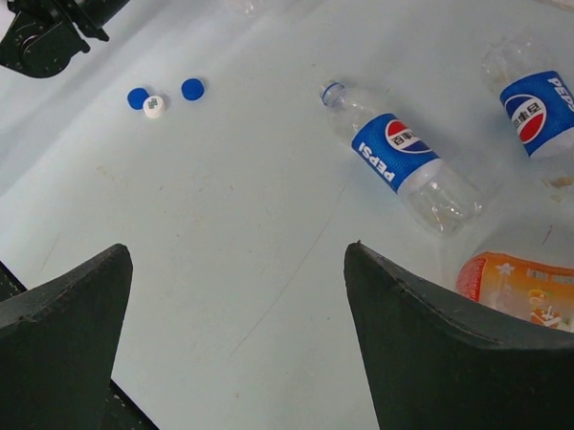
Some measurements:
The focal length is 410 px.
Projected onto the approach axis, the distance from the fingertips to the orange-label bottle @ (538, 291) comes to 2.8 inches.
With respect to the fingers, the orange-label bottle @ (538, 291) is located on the right.
